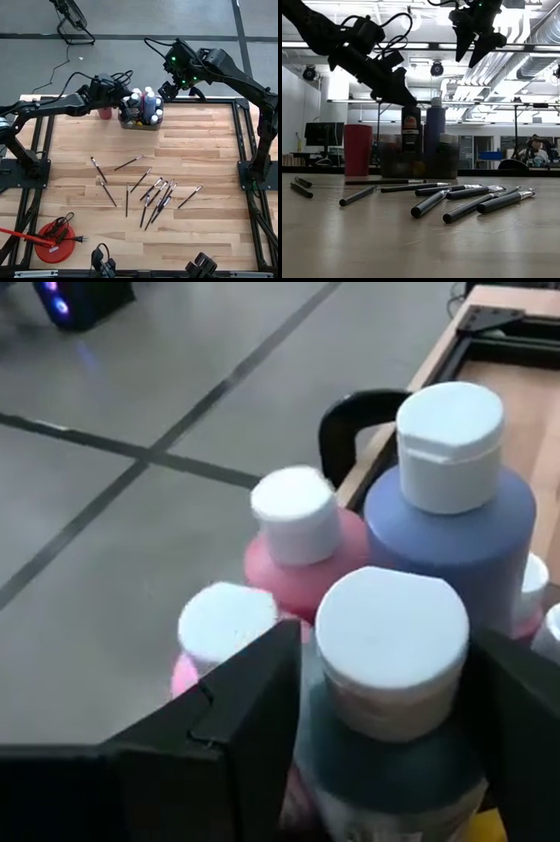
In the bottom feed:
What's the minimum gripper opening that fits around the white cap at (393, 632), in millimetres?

approx. 26 millimetres

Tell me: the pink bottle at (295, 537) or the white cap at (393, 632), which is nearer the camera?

the white cap

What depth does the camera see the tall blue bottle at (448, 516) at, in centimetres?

approx. 14 centimetres

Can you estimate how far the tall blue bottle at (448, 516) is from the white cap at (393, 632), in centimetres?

approx. 6 centimetres

